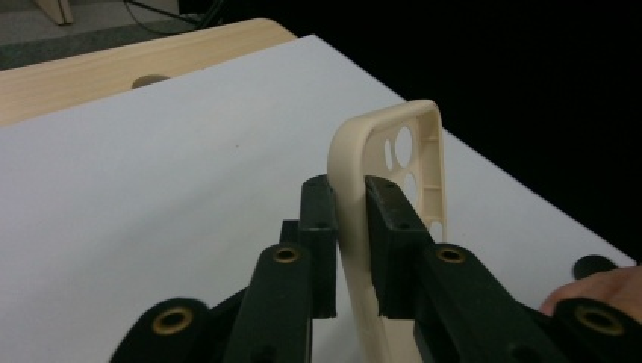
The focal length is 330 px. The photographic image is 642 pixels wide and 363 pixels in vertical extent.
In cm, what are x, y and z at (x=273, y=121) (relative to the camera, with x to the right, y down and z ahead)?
(-5.1, -6.5, 35.3)

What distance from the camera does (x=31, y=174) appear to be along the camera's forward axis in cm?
24.2

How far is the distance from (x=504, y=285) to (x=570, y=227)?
0.144m

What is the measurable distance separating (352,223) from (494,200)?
335mm

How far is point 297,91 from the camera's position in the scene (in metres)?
0.397

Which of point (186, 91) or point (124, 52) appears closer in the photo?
point (186, 91)

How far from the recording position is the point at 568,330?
53mm

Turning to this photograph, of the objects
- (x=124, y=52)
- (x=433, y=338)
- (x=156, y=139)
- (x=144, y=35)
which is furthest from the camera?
(x=144, y=35)

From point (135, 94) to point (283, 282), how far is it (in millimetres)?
330

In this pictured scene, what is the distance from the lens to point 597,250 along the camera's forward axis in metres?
0.368

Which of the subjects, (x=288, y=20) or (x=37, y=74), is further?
(x=288, y=20)

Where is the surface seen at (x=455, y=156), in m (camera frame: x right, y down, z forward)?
(0.166, -0.031, 0.405)

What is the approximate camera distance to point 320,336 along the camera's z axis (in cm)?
23.1

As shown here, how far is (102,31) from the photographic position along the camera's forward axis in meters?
1.388

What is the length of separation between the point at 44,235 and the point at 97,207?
0.035m

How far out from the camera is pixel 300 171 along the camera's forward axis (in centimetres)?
32.0

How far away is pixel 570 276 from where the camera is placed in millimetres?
336

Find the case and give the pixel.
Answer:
[402,152]
